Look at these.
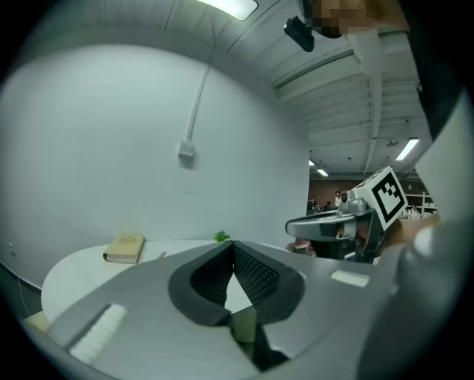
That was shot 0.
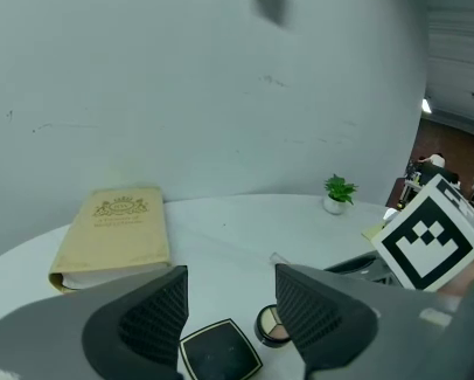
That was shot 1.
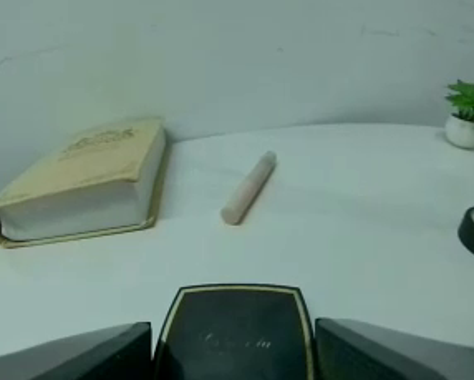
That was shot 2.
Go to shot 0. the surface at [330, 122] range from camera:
1.485m
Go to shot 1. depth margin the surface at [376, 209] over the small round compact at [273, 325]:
0.357m
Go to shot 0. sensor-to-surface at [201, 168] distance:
0.702m
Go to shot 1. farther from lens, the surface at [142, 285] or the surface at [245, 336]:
the surface at [245, 336]
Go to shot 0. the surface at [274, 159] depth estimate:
1.099m
